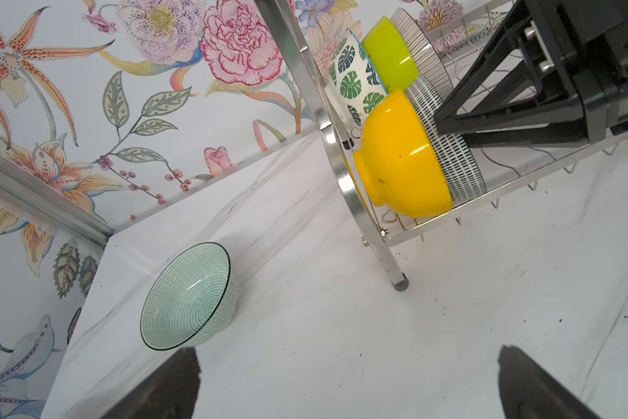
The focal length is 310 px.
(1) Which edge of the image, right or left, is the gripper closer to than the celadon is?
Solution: right
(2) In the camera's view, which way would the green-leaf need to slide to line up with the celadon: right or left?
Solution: left
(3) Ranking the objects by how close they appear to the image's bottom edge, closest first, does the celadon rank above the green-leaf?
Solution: yes
